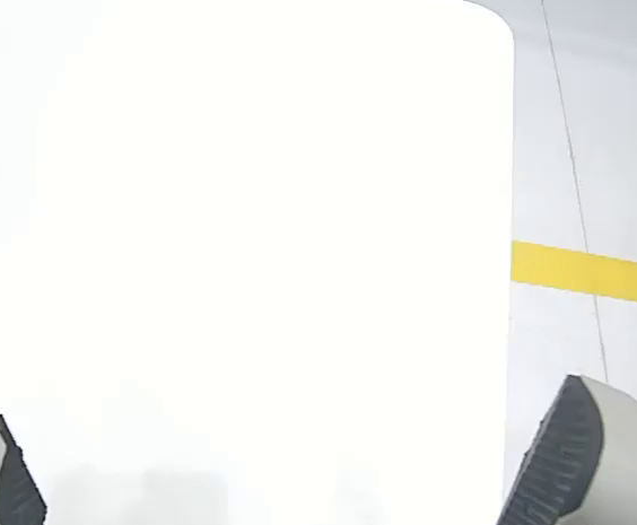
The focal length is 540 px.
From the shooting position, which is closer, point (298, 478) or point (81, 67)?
point (298, 478)

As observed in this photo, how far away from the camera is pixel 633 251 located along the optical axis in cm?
115.0

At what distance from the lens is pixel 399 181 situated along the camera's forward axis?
1.047 ft

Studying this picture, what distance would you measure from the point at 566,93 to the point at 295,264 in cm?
132.6

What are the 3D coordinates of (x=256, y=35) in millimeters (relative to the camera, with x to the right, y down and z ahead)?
(-40, -136, 367)

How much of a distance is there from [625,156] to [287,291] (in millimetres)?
1278

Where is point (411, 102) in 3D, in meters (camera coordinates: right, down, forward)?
(0.055, -0.092, 0.355)

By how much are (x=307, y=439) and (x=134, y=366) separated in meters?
0.083

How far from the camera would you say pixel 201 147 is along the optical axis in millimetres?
310

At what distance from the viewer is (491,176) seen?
0.334 m

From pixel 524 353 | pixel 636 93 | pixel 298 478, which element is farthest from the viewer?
pixel 636 93

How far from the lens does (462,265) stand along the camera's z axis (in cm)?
29.6

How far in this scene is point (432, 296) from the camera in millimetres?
283

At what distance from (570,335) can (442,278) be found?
77.3 cm

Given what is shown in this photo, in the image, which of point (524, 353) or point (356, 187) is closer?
point (356, 187)

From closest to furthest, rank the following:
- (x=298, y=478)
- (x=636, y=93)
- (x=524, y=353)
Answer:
1. (x=298, y=478)
2. (x=524, y=353)
3. (x=636, y=93)

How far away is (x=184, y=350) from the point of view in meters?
0.246

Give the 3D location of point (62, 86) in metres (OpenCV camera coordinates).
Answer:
(-0.144, -0.095, 0.320)

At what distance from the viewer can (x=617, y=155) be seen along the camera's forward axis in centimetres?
130.2

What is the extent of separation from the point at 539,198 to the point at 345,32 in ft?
2.993

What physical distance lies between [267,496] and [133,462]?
5.7 cm

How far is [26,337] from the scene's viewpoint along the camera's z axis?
0.239m
